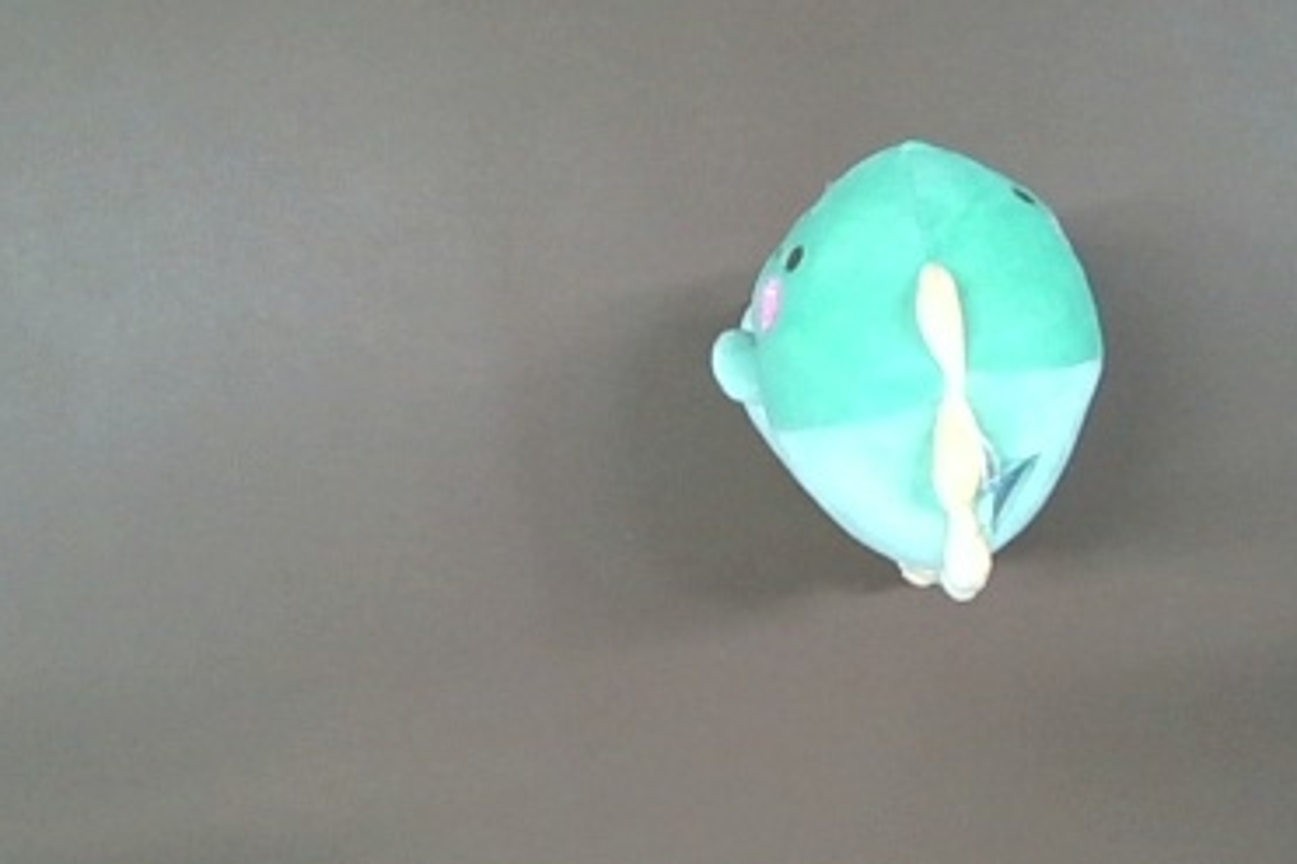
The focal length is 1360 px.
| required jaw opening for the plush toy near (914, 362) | 105 millimetres |
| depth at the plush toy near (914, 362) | 372 millimetres |
